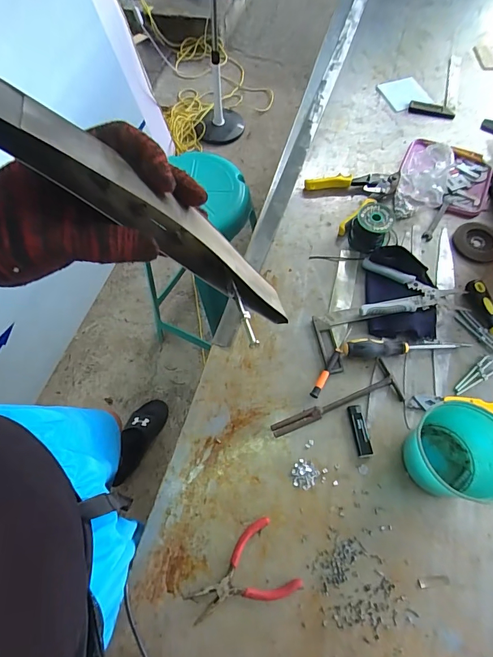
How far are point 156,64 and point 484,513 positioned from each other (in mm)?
2633

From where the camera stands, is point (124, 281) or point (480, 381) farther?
point (124, 281)

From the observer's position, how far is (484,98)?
0.975 m

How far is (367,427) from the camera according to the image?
24.25 inches

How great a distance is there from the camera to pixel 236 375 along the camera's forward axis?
66.5 centimetres

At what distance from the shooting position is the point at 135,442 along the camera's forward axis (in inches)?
49.75

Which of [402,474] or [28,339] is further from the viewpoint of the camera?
[28,339]

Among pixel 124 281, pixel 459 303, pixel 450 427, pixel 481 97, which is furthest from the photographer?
pixel 124 281

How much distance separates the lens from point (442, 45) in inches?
43.50

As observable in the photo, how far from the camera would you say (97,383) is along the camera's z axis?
146.4cm

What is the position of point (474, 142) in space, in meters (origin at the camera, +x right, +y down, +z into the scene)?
(0.552, -0.452, 0.923)

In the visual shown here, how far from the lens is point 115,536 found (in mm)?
463

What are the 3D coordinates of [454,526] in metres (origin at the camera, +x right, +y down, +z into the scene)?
(0.303, 0.289, 0.556)

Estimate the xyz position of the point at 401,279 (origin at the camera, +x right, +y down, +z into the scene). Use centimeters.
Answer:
(29.3, -9.3, 72.1)

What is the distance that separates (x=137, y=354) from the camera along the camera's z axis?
4.944 ft

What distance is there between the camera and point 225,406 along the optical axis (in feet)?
2.104

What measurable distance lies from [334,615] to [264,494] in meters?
0.174

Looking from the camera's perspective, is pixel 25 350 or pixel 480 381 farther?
pixel 25 350

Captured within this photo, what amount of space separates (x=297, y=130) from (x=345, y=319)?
1.851 feet

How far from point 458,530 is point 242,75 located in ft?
8.574

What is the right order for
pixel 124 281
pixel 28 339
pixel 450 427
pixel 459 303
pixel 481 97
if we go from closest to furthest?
pixel 450 427, pixel 459 303, pixel 481 97, pixel 28 339, pixel 124 281

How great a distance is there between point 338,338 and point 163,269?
111.2 centimetres

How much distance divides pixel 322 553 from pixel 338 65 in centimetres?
118.6
